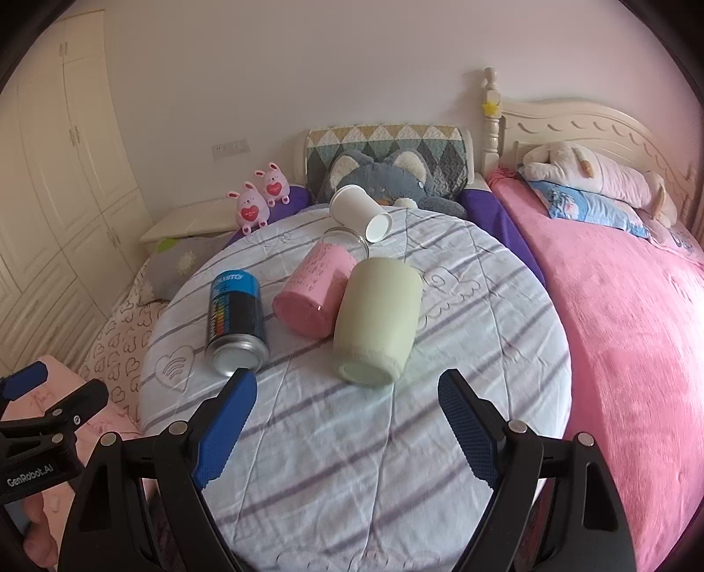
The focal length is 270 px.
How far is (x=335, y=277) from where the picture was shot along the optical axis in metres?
0.278

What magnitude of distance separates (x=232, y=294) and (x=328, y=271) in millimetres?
103

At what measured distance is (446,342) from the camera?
261 mm

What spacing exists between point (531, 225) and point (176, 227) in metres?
1.658

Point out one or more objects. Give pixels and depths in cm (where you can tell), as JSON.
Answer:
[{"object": "white paper cup", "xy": [359, 211], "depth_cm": 40.0}, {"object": "pink glass cup", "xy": [317, 295]}, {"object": "pale green cup", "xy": [376, 318], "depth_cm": 22.1}, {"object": "grey plush toy", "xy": [378, 180], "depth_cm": 88.3}, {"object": "pink blanket", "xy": [616, 330]}]

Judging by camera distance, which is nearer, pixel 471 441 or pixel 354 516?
pixel 471 441

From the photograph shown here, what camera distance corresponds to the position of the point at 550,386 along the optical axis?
0.662 feet

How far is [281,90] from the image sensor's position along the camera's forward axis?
38.11 inches

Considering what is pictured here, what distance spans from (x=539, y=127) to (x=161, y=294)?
187.8 centimetres

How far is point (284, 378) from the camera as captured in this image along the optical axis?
0.256m

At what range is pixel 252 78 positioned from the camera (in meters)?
0.923

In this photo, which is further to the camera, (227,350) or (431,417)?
(227,350)

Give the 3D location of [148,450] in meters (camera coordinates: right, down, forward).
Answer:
(-0.063, 0.047, 0.059)

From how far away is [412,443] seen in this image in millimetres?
191

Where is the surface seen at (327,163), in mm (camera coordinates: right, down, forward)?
(-76, -564, 1004)

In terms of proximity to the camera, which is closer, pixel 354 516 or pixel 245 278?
pixel 354 516

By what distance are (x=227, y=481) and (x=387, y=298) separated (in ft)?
0.702

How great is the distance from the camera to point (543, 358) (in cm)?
22.4
